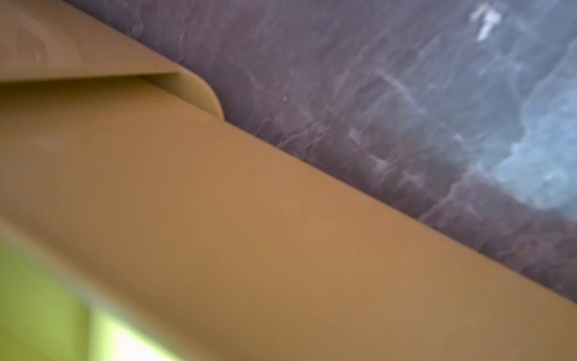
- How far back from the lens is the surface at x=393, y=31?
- 6.4 cm or so.
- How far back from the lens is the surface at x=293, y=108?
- 7.7 cm or so.
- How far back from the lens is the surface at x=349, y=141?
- 7.5 cm or so.
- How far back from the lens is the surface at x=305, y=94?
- 7.5 cm or so.
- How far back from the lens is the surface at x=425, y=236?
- 6.8 cm or so.
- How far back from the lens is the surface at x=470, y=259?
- 6.7 cm or so.
